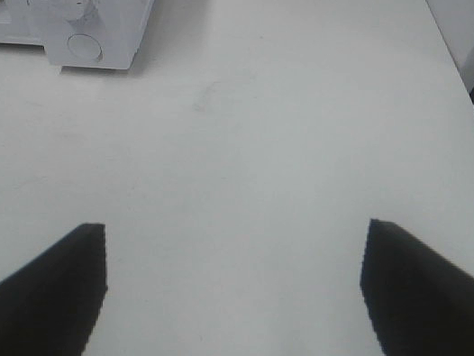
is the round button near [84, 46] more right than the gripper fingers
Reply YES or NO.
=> NO
